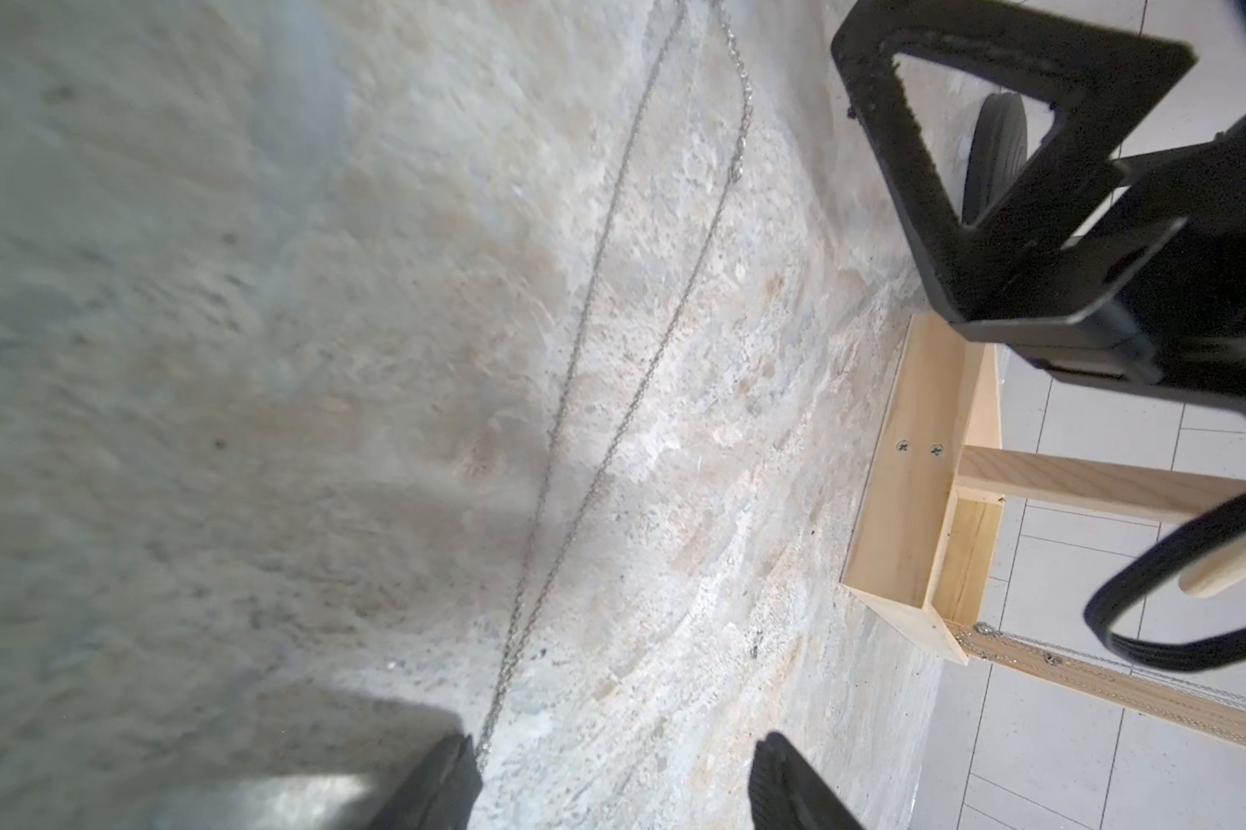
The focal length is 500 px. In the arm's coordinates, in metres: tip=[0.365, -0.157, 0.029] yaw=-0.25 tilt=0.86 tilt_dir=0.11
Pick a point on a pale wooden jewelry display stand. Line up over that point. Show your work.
Pale wooden jewelry display stand: pixel (917, 461)
Going straight down, the gripper lands at: (538, 698)
Offset right in the image ≈ 0.228 m
Offset up in the image ≈ 0.020 m
Image right, in the arm's axes = (cos(yaw), sin(yaw)) = (cos(-0.25), sin(-0.25)) = (0.969, -0.247)
Image up, in the arm's axes = (-sin(yaw), cos(yaw)) = (0.247, 0.969)
Move = offset right × image right + offset up × image up = 0.228 × (0.969, -0.247) + 0.020 × (0.247, 0.969) = (0.226, -0.037) m
Goal = tip + move = (0.365, -0.157) + (0.226, -0.037) = (0.591, -0.194) m
Distance to move = √(0.226² + (-0.037)²) = 0.229 m
Lined up before moving (within 0.02 m)? 0.229 ≥ 0.02, so no
